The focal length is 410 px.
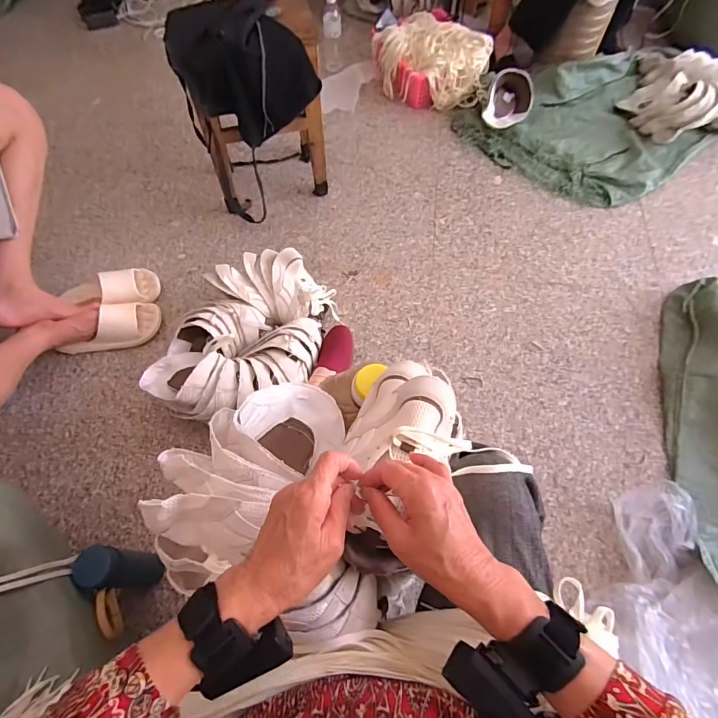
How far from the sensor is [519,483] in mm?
438

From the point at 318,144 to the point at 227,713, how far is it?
1.221 meters

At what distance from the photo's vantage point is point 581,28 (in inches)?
56.36

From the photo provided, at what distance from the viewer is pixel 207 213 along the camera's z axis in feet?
4.086

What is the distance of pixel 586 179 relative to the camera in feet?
4.353

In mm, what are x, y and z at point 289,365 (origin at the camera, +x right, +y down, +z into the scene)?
(-154, 17, 880)

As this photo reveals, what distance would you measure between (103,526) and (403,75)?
5.232 feet

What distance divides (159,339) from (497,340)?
0.861 m

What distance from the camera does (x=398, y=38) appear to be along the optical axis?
1453mm

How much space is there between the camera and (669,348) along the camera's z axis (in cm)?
104.8

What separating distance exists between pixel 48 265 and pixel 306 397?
0.977 meters

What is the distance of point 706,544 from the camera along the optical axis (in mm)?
776

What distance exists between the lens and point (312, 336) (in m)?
0.935

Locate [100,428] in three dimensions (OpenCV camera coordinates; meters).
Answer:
(-0.601, 0.164, 0.903)

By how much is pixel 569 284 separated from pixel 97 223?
54.02 inches

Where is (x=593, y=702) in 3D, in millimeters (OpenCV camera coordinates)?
(145, 214, 246)

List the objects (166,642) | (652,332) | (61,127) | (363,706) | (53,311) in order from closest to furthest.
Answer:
1. (166,642)
2. (363,706)
3. (53,311)
4. (652,332)
5. (61,127)

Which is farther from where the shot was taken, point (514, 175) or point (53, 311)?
point (514, 175)

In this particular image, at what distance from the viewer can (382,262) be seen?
1.181m

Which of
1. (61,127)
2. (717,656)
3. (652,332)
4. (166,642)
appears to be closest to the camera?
(166,642)

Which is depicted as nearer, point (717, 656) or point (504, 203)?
point (717, 656)

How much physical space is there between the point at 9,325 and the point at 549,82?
1.750 metres
